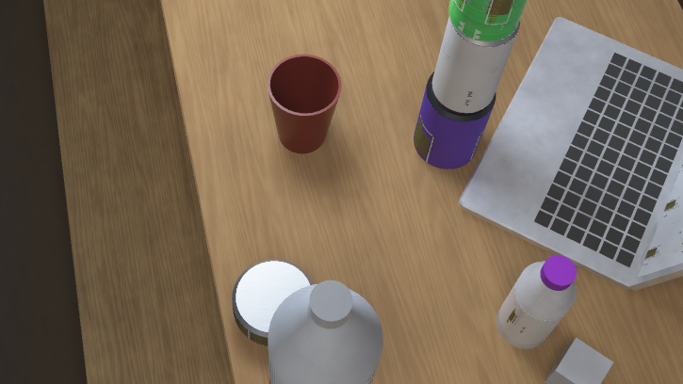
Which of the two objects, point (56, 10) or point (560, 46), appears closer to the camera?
point (560, 46)

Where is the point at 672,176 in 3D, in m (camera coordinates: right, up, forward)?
(0.374, 0.018, 1.041)

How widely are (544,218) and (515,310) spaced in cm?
15.2

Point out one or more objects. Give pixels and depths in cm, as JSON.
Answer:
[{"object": "can", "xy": [264, 295], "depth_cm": 91.9}, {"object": "laptop", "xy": [617, 162], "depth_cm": 104.5}, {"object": "cup", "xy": [303, 94], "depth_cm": 103.1}, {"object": "bottle", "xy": [322, 352], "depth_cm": 65.3}]

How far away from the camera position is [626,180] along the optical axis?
1034 mm

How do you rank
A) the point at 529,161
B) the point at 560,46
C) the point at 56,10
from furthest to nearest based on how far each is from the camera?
1. the point at 56,10
2. the point at 560,46
3. the point at 529,161

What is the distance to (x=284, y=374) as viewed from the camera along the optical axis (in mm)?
680

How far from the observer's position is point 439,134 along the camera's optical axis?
38.51 inches

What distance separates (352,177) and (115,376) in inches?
30.99

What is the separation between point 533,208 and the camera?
1.011 metres

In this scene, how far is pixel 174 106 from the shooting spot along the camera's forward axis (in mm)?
1872

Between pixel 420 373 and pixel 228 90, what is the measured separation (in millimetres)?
398

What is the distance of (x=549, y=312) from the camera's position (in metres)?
0.857

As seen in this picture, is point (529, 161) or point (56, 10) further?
point (56, 10)

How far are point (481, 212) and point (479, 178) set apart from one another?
0.139ft

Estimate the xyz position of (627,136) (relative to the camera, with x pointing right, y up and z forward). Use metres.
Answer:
(0.331, 0.064, 1.062)

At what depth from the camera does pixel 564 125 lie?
3.490 ft

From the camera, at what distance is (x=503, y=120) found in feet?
3.485
